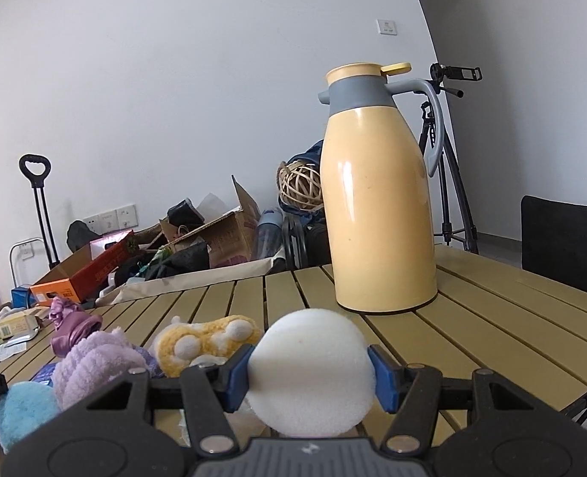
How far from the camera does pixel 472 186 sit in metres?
2.27

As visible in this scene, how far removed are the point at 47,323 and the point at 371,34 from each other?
158.8cm

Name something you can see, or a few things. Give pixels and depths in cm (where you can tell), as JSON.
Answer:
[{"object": "round white foam ball", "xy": [311, 374], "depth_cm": 11.2}, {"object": "light blue cloth", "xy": [25, 408]}, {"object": "purple fuzzy cloth", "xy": [98, 365], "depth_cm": 18.4}, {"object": "tall yellow thermos jug", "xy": [379, 208], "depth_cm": 35.0}, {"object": "black chair", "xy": [579, 250], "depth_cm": 41.1}, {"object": "yellow plush slipper", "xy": [204, 346], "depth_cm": 26.0}]

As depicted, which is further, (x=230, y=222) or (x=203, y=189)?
(x=203, y=189)

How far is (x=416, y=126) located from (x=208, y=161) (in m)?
0.88

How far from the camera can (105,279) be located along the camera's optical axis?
78.6 centimetres

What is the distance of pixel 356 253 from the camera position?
14.65 inches

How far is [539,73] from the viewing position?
1453 millimetres

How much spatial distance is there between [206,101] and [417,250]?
43.10 inches

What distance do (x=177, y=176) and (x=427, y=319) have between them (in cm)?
109.3

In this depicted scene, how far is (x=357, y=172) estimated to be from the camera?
1.158ft

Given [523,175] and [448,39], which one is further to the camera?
[448,39]

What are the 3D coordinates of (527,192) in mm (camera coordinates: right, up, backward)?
(1689, 394, -1833)

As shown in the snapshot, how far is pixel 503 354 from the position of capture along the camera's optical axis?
222mm

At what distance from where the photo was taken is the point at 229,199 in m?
1.20

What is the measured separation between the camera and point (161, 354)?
0.25 metres

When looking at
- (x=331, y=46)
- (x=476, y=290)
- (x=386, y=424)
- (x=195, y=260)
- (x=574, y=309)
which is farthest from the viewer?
(x=331, y=46)

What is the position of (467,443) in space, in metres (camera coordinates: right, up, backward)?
(0.035, -0.040, -0.046)
